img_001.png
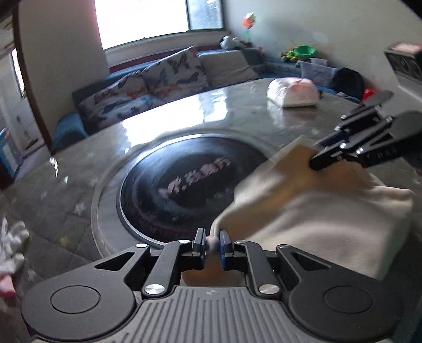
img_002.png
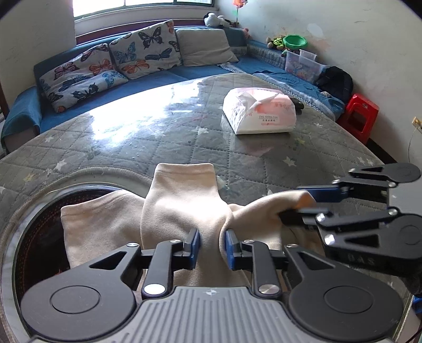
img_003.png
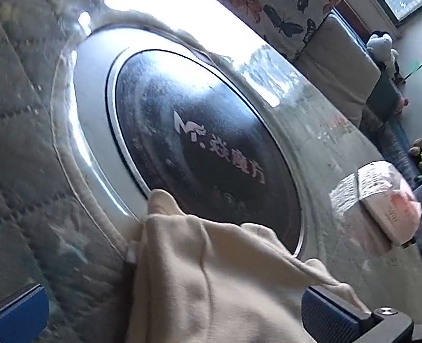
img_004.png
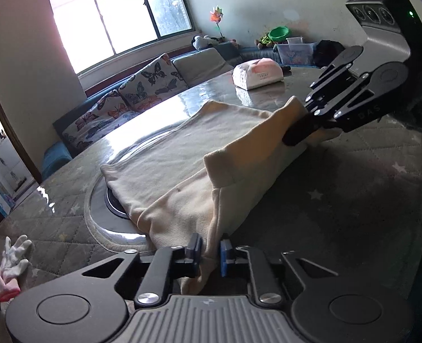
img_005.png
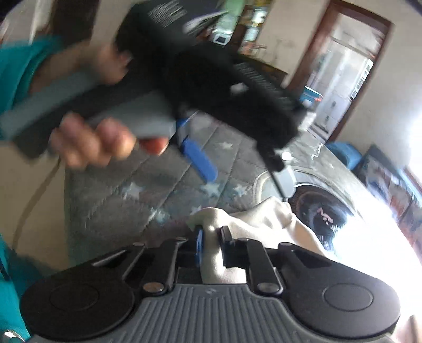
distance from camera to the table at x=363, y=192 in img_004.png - 180 mm
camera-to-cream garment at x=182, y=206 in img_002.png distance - 199 mm
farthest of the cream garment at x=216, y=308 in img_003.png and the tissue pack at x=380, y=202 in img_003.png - The tissue pack
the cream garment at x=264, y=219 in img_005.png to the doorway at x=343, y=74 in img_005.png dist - 4403 mm
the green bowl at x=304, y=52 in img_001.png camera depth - 1743 mm
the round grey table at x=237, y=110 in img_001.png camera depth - 433 mm
